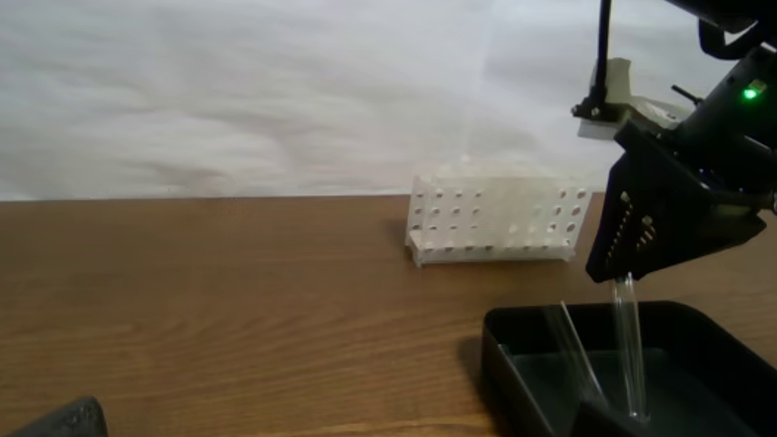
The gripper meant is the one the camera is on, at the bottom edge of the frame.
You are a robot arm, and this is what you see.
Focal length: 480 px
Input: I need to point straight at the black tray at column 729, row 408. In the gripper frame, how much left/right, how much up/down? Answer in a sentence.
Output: Aligning the claw with the black tray at column 729, row 408 in the gripper's frame takes 0.273 m to the right and 0.179 m down.
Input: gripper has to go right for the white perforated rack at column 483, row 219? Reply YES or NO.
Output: YES
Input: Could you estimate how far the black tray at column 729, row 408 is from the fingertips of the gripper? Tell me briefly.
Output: 0.383 m in a straight line.
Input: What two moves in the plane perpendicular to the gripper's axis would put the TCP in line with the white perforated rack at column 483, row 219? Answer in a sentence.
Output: Go 0.128 m to the right and 0.114 m down.
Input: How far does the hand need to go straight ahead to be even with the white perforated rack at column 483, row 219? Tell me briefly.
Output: Looks like 0.389 m.
